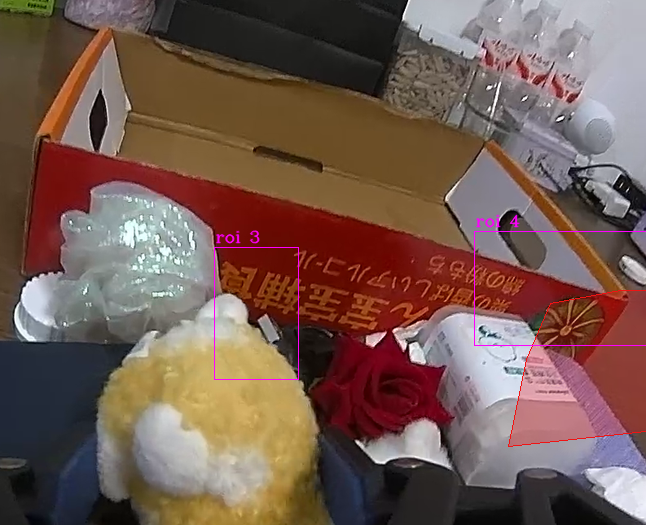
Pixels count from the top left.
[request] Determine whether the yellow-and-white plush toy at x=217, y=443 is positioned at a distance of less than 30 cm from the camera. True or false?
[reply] True
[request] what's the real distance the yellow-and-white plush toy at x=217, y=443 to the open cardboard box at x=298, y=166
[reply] Approximately 38.1 cm
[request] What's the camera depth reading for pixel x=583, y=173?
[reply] Approximately 88.6 cm
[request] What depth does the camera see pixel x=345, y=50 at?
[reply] Approximately 69.4 cm
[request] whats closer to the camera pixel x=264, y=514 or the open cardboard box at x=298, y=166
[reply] Pixel x=264, y=514
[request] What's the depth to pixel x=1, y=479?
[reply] Approximately 8.6 cm
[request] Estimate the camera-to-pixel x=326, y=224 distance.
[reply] Approximately 26.5 cm
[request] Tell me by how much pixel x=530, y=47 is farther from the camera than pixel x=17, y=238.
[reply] Approximately 50.7 cm
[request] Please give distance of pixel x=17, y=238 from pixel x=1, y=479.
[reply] Approximately 22.8 cm
